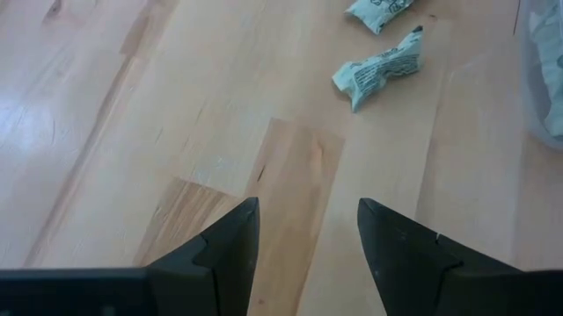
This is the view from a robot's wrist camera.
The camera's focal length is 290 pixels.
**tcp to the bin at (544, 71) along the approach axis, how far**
6.8 centimeters

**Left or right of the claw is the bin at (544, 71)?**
right

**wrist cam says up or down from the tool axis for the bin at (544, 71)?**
up

